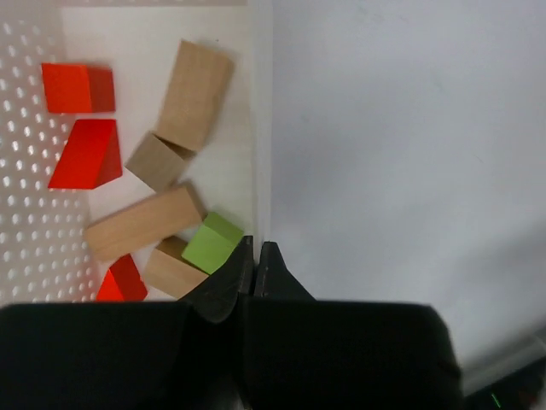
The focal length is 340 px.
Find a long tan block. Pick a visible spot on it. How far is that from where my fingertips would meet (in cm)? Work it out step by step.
Where the fingertips would meet: pixel (259, 245), depth: about 14.9 cm
Long tan block: pixel (164, 213), depth: about 20.0 cm
Forward = object depth - fingertip depth = 20.0 - 14.9 = 5.1 cm
Right of the fingertips: about -5.9 cm
Down from the fingertips: about -1.3 cm
Straight-line distance = sqrt(forward^2 + right^2 + down^2) = sqrt(5.1^2 + (-5.9)^2 + (-1.3)^2) = 7.9 cm
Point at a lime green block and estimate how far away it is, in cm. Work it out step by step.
Pixel: (218, 237)
Edge pixels: (197, 267), (227, 221)
Span in pixels = sqrt((227 - 197)^2 + (267 - 221)^2) = 55 px
True span: about 3.4 cm
Depth = focal length * true span / span in pixels = 340 * 3.4 / 55 = 21.0 cm
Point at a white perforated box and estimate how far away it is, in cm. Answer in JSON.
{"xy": [48, 264], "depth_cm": 19.3}
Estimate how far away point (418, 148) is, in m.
0.293
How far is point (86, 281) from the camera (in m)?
0.213
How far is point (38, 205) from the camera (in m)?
0.184
